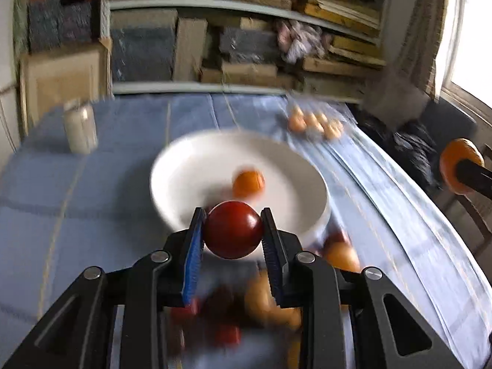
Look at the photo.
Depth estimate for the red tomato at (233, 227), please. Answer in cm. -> That's 10.7 centimeters.
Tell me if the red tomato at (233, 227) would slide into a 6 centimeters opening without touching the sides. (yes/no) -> yes
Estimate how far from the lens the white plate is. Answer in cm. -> The camera is 35.9 centimeters from the white plate.
